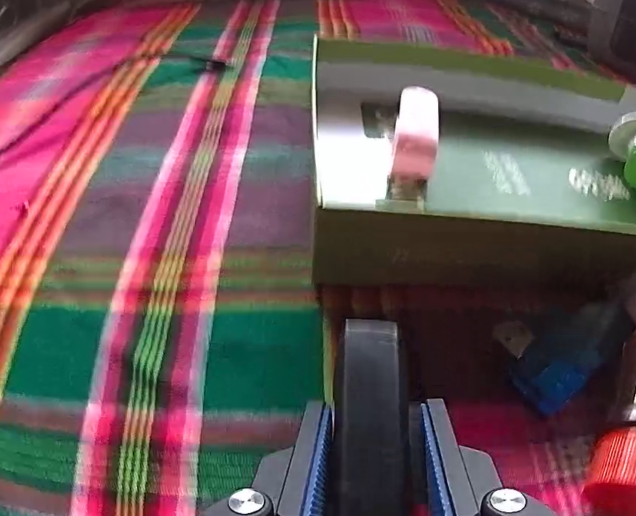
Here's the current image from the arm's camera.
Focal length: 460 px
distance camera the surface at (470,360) 142mm
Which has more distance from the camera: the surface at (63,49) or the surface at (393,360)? The surface at (63,49)
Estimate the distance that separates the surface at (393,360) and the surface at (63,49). 380mm
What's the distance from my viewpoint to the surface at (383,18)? 371mm
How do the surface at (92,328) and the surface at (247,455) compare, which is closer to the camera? The surface at (247,455)
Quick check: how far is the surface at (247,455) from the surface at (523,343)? 93mm
